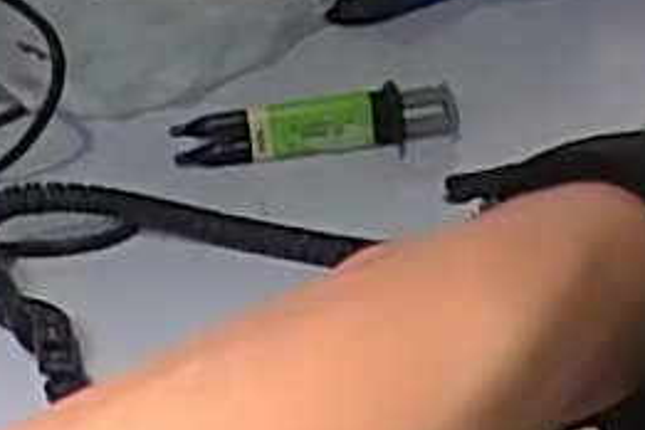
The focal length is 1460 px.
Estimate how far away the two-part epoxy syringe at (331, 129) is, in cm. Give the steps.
Endpoints: (173, 137), (457, 107)
Physical size ≈ 10.4 cm
Apparent size = √((457 − 173)² + (137 − 107)²) = 286 px
Distance from the camera = focal length × physical size / apparent size = 1460 × 10.4 / 286 = 53.1 cm
